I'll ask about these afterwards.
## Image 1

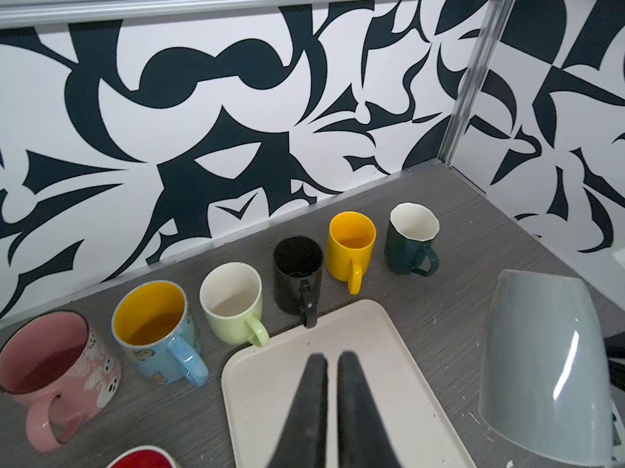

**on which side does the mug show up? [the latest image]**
right

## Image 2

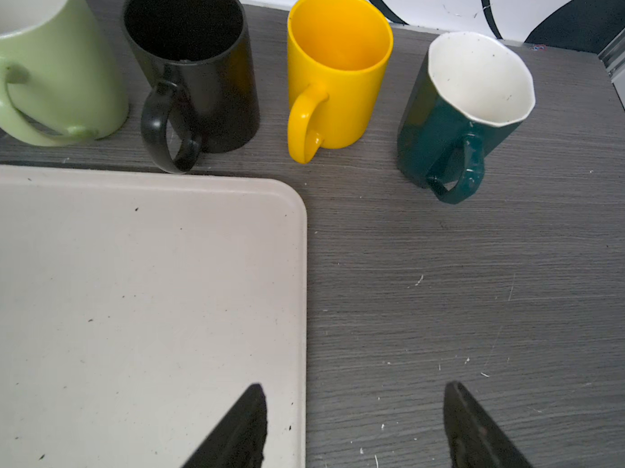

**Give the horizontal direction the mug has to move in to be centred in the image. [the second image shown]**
left

